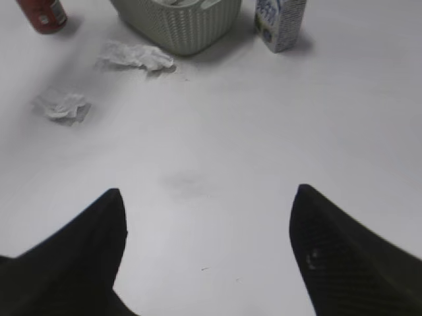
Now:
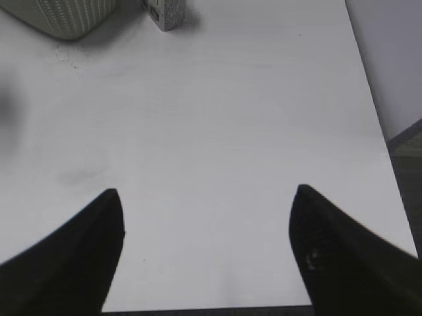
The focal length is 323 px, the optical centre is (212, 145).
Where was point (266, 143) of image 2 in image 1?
[384, 175]
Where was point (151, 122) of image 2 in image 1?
[254, 138]
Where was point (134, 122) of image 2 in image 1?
[236, 135]
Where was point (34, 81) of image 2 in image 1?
[149, 90]
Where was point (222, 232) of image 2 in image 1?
hidden
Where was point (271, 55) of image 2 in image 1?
[392, 82]
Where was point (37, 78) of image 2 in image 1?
[152, 87]
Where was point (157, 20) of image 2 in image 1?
[269, 41]
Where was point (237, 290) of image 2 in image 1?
out of view
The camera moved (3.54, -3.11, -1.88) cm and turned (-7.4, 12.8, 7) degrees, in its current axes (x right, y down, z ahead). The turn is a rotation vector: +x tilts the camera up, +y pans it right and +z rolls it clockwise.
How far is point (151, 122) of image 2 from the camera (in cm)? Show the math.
Same point in image 1: (254, 138)
Lens distortion: small
Corrected for the turn = (254, 138) rotated by (7.4, -12.8, -7) degrees = (178, 95)
Parallax in x = 178 - 151 = 27 px
Pixels from centre = 178 - 212 = -34 px
Depth = (focal length * move right - pixels from centre * move ahead) / parallax = (323 * 3.54 - (-34) * (-1.88)) / 27 = (1143.42 - 63.92) / 27 = 1079.5 / 27 = 40.0 cm
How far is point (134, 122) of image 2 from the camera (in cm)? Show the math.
Same point in image 1: (236, 135)
Lens distortion: small
Corrected for the turn = (236, 135) rotated by (7.4, -12.8, -7) degrees = (159, 94)
Parallax in y = 94 - 122 = -28 px
Pixels from centre = 94 - 145 = -51 px
Depth = (focal length * move down - pixels from centre * move ahead) / parallax = (323 * (-3.11) - (-51) * (-1.88)) / (-28) = (-1004.53 - 95.88) / (-28) = -1100.41 / (-28) = 39.3 cm
